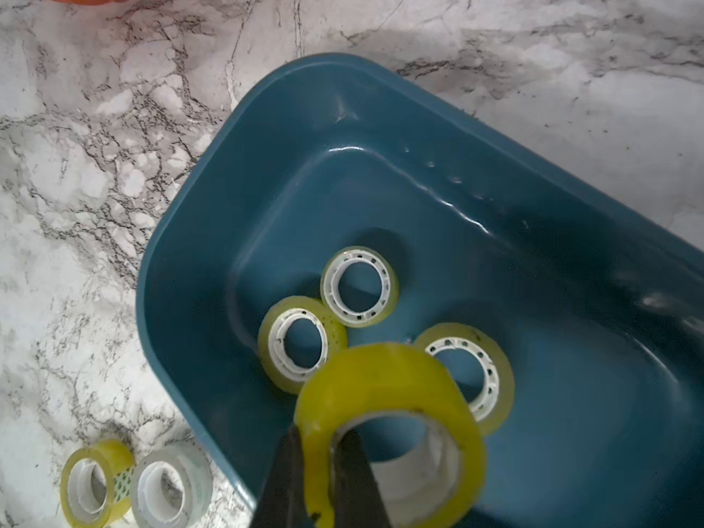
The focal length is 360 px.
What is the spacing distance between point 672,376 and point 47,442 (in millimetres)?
388

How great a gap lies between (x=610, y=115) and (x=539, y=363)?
0.122 meters

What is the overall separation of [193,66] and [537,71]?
0.779 ft

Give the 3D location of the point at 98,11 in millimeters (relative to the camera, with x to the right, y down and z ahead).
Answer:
(-232, -215, 302)

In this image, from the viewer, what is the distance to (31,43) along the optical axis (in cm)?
32.2

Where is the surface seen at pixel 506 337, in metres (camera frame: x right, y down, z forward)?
(0.074, 0.033, 0.187)

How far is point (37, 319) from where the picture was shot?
0.277m

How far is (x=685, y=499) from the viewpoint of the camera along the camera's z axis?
0.161 m

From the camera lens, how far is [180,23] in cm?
27.6

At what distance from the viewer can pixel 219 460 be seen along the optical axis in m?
0.151

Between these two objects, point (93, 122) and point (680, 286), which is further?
point (93, 122)

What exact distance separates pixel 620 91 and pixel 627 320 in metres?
0.107

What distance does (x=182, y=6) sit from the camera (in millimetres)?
278

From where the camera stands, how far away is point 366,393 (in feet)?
0.271

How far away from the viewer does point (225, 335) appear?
213 mm

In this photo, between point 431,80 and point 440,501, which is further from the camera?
point 431,80

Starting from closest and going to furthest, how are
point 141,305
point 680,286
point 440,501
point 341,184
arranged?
point 440,501 → point 680,286 → point 141,305 → point 341,184

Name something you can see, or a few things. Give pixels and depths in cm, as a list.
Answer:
- box [205, 203]: 18.1 cm
- tape [390, 383]: 8.4 cm
